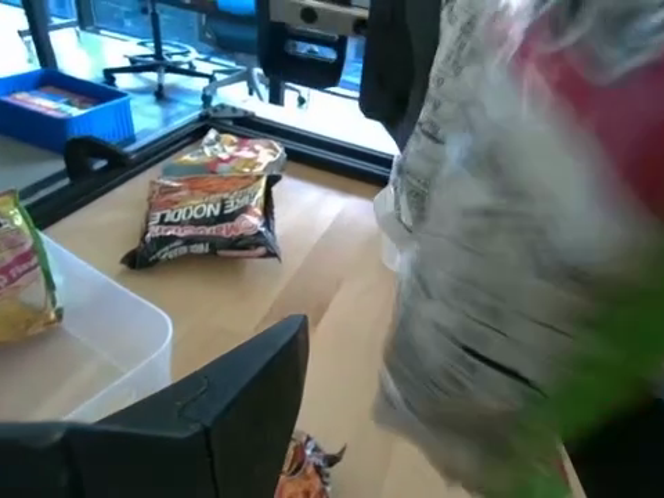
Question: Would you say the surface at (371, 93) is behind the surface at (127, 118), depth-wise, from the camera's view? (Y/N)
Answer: N

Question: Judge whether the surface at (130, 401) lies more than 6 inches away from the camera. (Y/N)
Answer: Y

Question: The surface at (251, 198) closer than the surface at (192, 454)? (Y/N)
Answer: N

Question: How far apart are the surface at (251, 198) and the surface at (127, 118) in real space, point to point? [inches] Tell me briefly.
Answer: Approximately 92.1 inches.

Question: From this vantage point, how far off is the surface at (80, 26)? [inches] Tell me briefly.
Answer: Somewhere near 142.5 inches.

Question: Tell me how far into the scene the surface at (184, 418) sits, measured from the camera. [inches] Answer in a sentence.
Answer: I'd say 2.4 inches.

